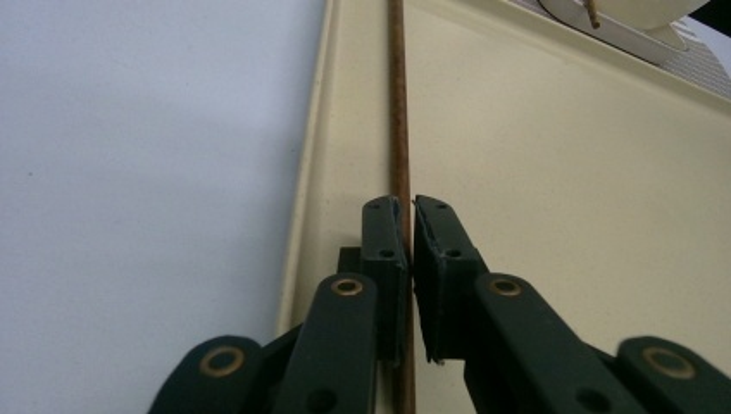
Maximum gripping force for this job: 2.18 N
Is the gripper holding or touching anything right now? A long, thin brown stick runs between its jaws, though it's hard to tell whether they are actually gripping it.
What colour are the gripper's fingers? The gripper's fingers are black.
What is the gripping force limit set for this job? 2.18 N
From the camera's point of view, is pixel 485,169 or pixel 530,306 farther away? pixel 485,169
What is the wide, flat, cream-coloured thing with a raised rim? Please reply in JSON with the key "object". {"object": "tray"}
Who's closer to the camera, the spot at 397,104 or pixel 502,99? the spot at 397,104
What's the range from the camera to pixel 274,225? 108 millimetres
